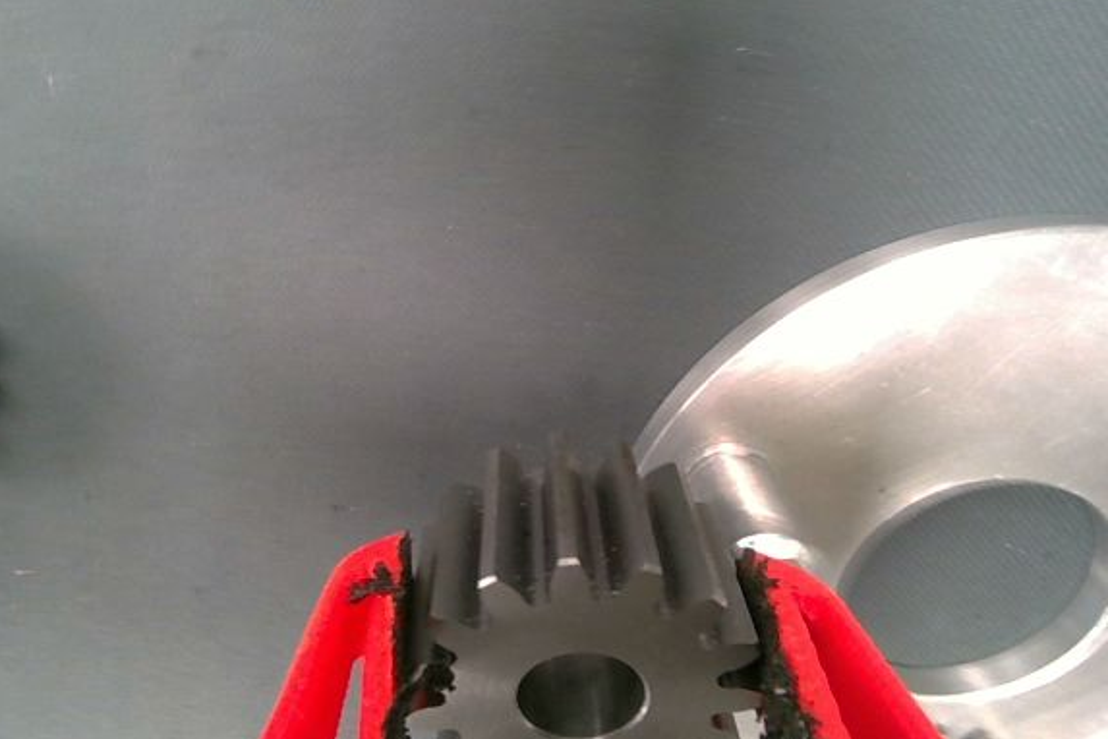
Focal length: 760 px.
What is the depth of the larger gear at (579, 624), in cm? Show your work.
True span ≈ 3.6 cm
Edge pixels: (422, 618), (754, 631)
Span in the image = √((754 − 422)² + (631 − 618)²) = 332 px
Depth = focal length × true span ÷ span in the image = 760 × 3.6 ÷ 332 = 8.2 cm
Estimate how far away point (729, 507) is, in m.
0.119
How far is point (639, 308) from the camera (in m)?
0.128
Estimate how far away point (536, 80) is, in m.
0.114
